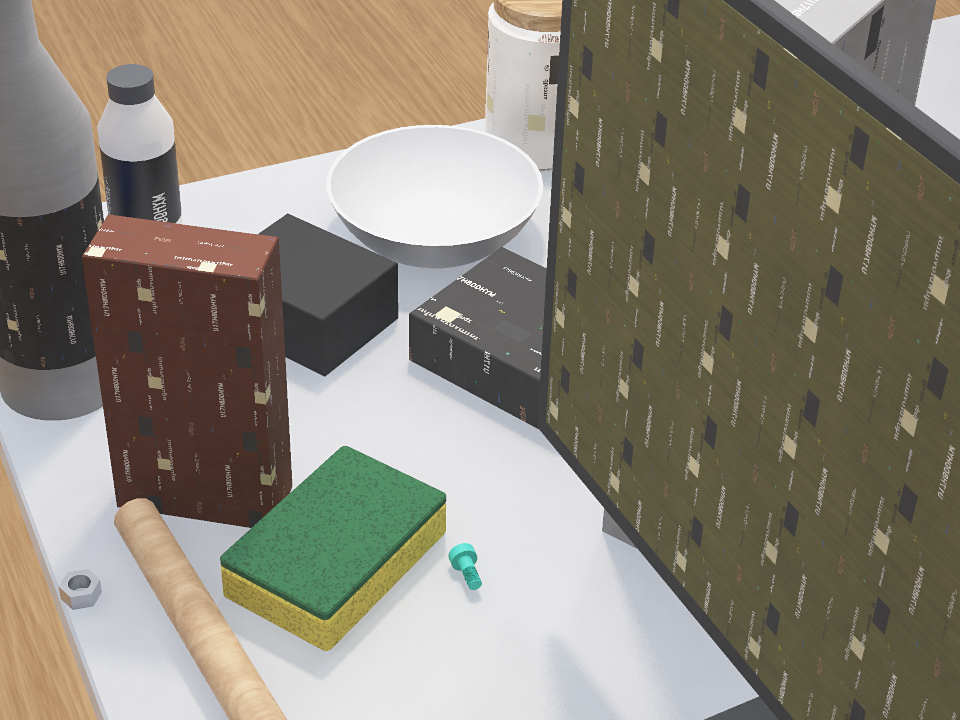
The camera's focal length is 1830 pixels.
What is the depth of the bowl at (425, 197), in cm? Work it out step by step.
Real size ~ 14.3 cm
Opposite edges: (329, 197), (541, 197)
Apparent size = 541 - 329 = 212 px
Depth = focal length * real size / apparent size = 1830 * 14.3 / 212 = 123.4 cm
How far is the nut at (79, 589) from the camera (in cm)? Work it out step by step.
Real size ~ 2.1 cm
Opposite edges: (60, 592), (100, 586)
Apparent size = sqrt((100 - 60)**2 + (592 - 586)**2) = 40 px
Depth = focal length * real size / apparent size = 1830 * 2.1 / 40 = 96.1 cm
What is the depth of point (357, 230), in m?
1.20
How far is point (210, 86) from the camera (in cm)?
260.8
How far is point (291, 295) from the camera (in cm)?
113.5
